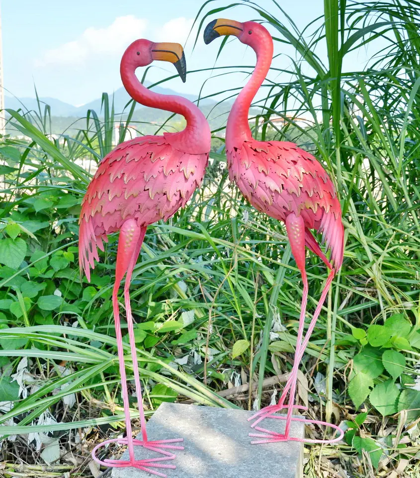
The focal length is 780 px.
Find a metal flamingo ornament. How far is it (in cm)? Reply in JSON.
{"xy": [138, 206], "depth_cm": 189.2}
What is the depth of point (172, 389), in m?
2.33
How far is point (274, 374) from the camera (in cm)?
244.3
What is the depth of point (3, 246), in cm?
241.5
